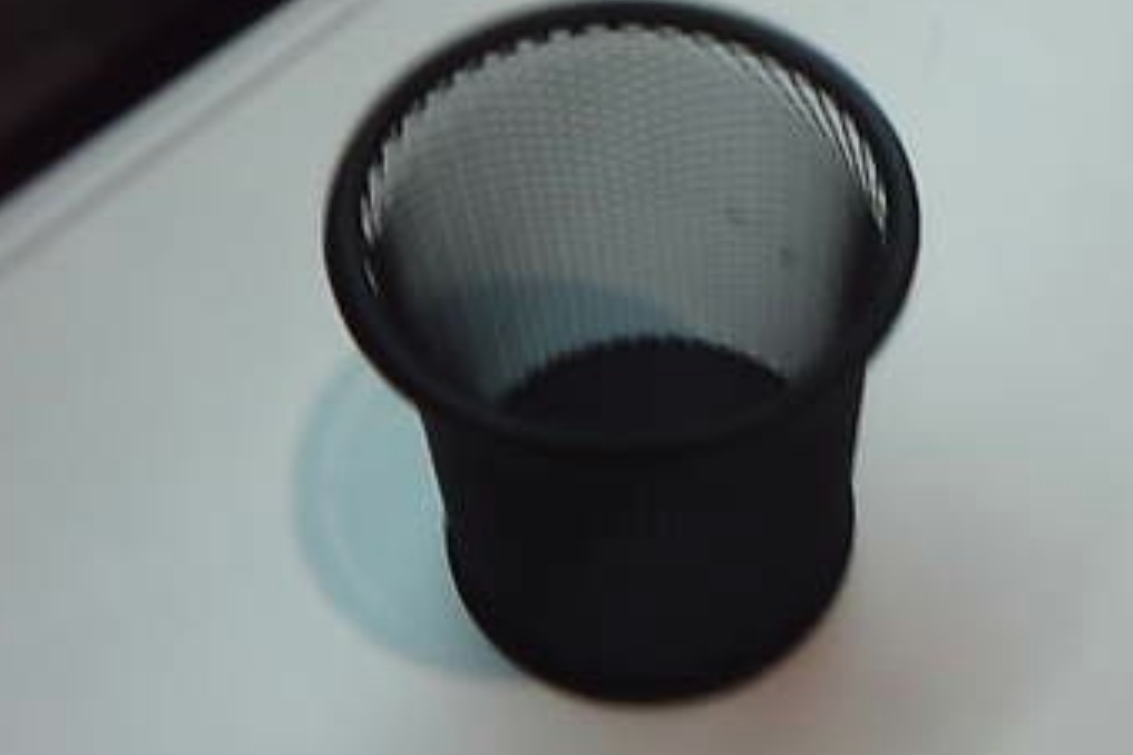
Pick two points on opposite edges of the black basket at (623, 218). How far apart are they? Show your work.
True span ≈ 12.8 cm
Edges: (531, 15), (794, 640)
Span in pixels = √((794 − 531)² + (640 − 15)²) = 678 px
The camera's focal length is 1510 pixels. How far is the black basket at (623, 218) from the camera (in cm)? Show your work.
Depth = focal length × true span / span in pixels = 1510 × 12.8 / 678 = 28.5 cm
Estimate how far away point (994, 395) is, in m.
0.33
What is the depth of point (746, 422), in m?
0.21
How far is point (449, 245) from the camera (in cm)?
26.6
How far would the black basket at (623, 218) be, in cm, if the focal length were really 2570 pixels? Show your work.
Depth = focal length × true span / span in pixels = 2570 × 12.8 / 678 = 48.5 cm
